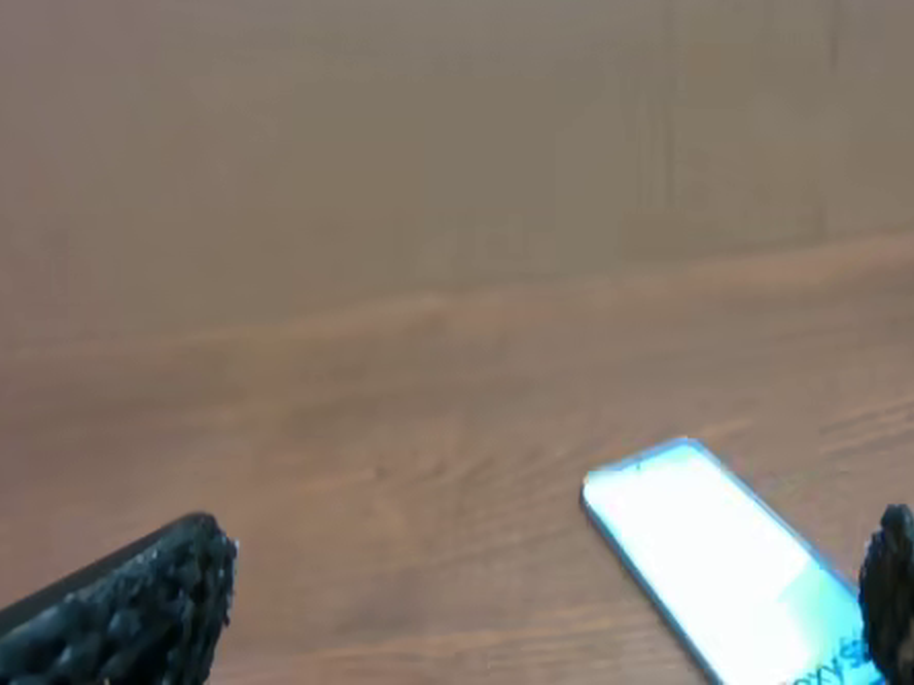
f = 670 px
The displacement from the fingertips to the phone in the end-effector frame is nine centimetres to the right, seventeen centimetres down and thirteen centimetres forward.
